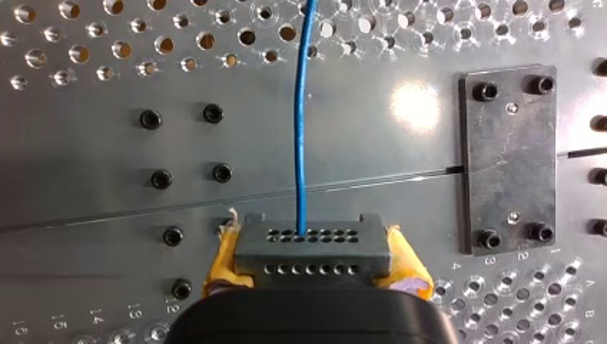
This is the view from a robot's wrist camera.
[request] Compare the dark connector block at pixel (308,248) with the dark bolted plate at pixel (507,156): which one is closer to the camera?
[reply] The dark connector block, by the look of it.
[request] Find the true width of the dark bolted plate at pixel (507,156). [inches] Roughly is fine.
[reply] It's about 2 in across.
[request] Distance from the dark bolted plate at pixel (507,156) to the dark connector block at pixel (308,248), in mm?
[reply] The distance is about 163 mm.
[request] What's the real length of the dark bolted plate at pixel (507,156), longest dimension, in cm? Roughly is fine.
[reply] It measures roughly 10 cm.
